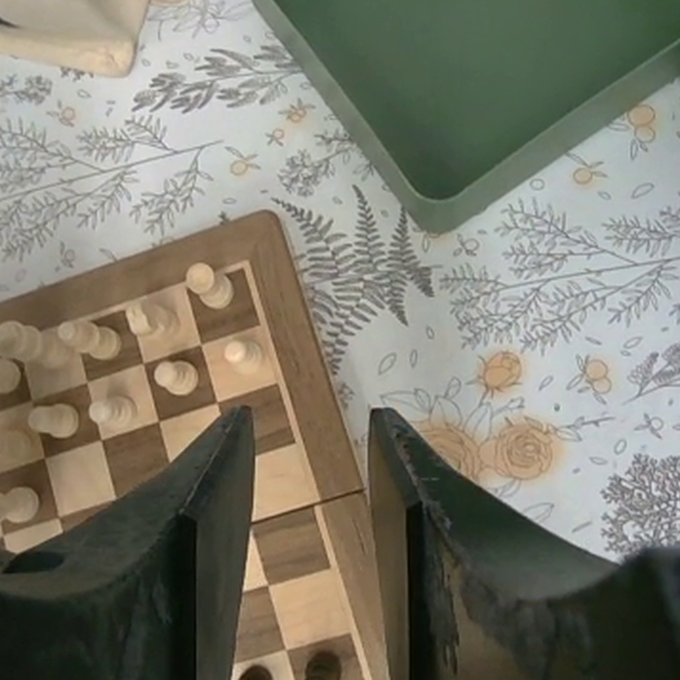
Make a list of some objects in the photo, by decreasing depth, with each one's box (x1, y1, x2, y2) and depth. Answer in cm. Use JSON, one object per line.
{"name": "light wooden chess piece", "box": [29, 404, 80, 438], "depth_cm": 35.6}
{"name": "light wooden chess piece", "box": [187, 263, 234, 309], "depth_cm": 34.7}
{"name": "light wooden chess piece", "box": [88, 394, 137, 429], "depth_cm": 34.5}
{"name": "light wooden chess piece", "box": [154, 360, 198, 396], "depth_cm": 33.9}
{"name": "light wooden chess piece", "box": [57, 320, 122, 360], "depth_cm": 33.9}
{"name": "light wooden chess piece", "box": [223, 339, 265, 375], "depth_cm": 33.6}
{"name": "light wooden chess piece", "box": [126, 301, 179, 337], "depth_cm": 33.3}

